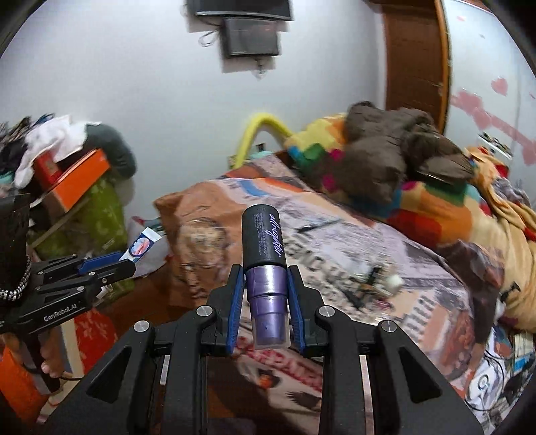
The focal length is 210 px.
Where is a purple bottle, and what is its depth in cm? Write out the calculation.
Pixel: (263, 251)
Opposite edges: (246, 279), (286, 274)
Size in the image = √((286 - 246)² + (279 - 274)²) = 40 px
Real size ≈ 2.2 cm
Distance = focal length · real size / size in the image = 210 · 2.2 / 40 = 11.6 cm
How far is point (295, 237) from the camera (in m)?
0.481
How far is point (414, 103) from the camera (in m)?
1.758
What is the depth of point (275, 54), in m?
1.056
